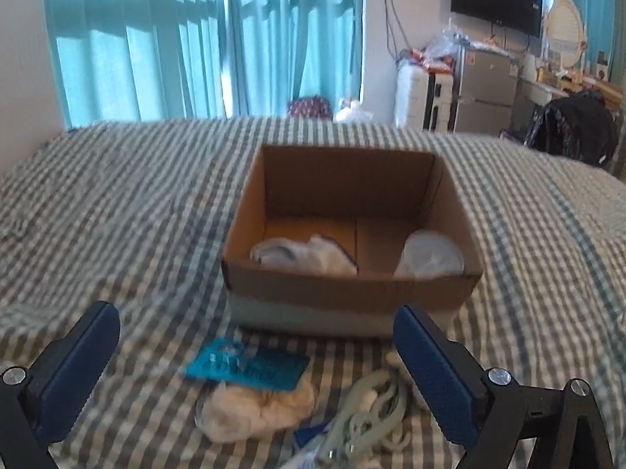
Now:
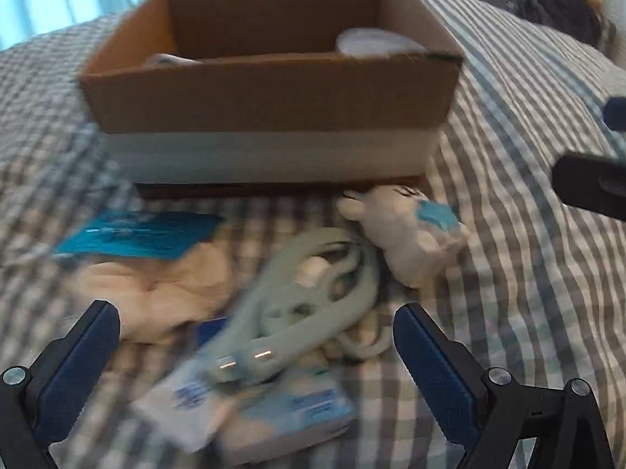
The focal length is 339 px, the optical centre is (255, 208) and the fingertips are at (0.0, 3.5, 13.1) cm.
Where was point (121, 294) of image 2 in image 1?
[249, 410]
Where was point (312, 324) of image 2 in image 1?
[371, 433]
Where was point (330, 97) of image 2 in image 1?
[395, 300]
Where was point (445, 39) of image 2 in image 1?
[475, 253]
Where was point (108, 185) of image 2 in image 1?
[214, 317]
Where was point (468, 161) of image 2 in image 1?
[476, 319]
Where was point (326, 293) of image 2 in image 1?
[377, 413]
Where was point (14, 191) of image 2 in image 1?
[125, 303]
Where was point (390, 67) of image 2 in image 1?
[436, 287]
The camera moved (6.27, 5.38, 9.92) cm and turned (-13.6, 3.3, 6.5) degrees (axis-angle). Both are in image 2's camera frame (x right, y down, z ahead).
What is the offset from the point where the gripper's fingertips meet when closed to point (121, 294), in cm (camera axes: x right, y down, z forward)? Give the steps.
Match in image 1: (249, 410)
Lens distortion: too large to triangulate
Depth ≈ 15.5 cm
Right of the camera ≈ -6.6 cm
Down from the camera ≈ 4.2 cm
From the fingertips = (right, down, depth) - fingertips = (-6.6, 4.2, 15.5) - (0.0, 3.5, 13.1) = (-6.6, 0.7, 2.4) cm
Between the fingers? no
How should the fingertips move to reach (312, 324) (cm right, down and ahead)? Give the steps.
Match in image 1: (371, 433)
Lens distortion: too large to triangulate
Depth ≈ 13.6 cm
Right of the camera ≈ 2.4 cm
Down from the camera ≈ 4.9 cm
From the fingertips = (right, down, depth) - fingertips = (2.4, 4.9, 13.6) - (0.0, 3.5, 13.1) = (2.4, 1.4, 0.5) cm
Between the fingers? maybe
